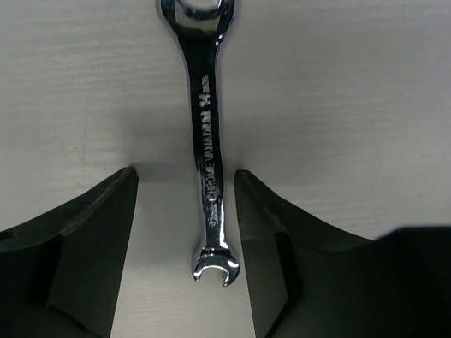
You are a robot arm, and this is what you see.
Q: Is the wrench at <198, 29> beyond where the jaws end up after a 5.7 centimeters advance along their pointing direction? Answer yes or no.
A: no
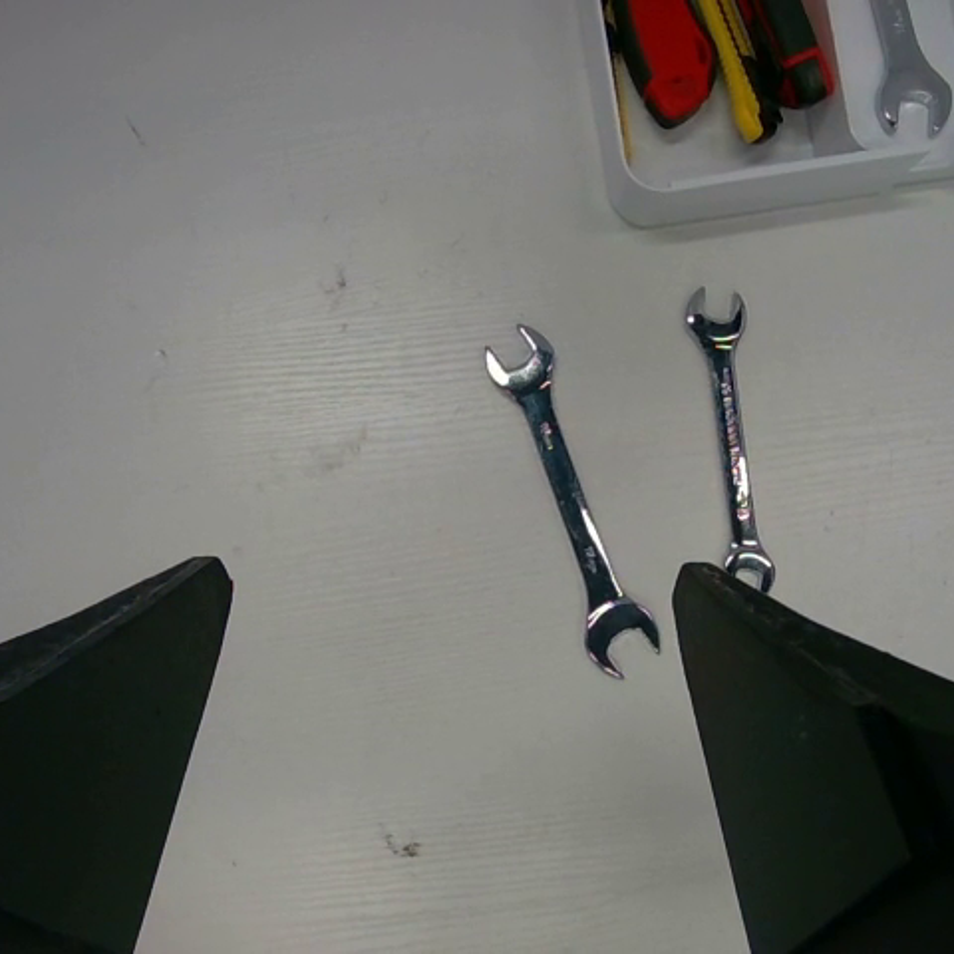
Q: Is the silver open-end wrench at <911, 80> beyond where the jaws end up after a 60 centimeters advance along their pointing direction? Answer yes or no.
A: no
